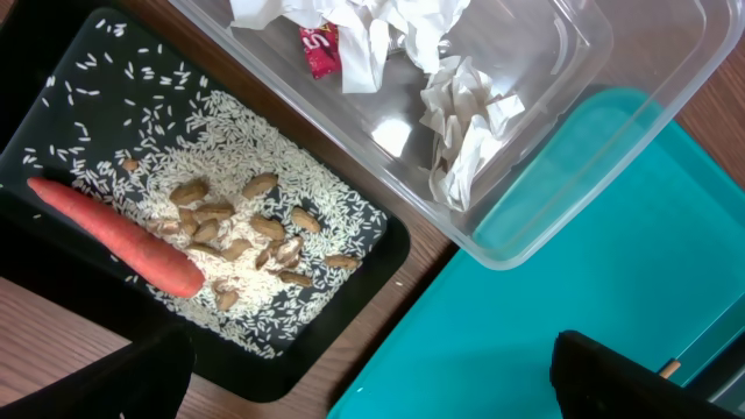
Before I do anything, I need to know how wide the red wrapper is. 20 mm.
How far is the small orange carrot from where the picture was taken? 262 mm.
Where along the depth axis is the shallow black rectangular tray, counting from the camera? 252 mm.
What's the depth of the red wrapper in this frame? 227 mm.
